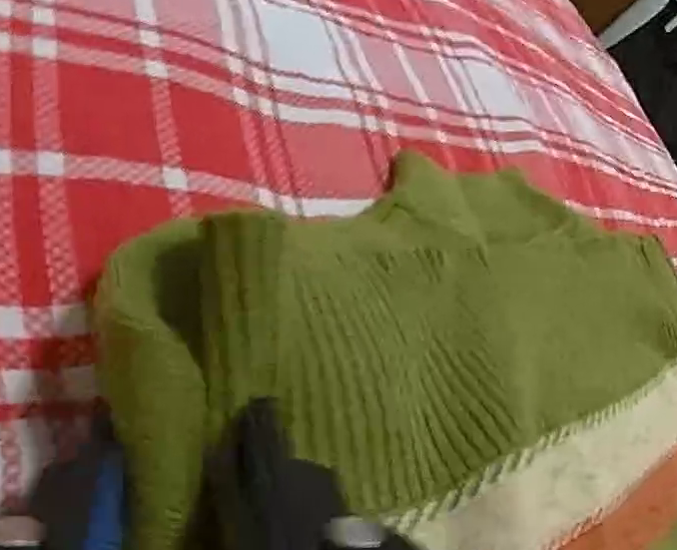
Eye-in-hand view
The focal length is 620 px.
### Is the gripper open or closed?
It is open.

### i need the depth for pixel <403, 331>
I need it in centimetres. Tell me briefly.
It's about 18.3 cm away.

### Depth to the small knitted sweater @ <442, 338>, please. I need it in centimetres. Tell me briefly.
The depth is 19.3 cm.

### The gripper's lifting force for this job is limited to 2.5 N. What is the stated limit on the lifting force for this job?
2.5 N

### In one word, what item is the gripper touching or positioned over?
Sweater

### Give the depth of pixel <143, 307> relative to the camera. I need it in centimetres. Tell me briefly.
Pixel <143, 307> sits about 11.5 cm away.

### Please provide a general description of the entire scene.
A knitted garment, mostly green with cream and orange sections, lies on a red and white plaid fabric surface. Dark gripper fingers are visible at the lower edge of the view. A dark area appears in the upper right corner.

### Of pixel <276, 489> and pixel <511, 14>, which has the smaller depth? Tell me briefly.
Pixel <276, 489> is in front.

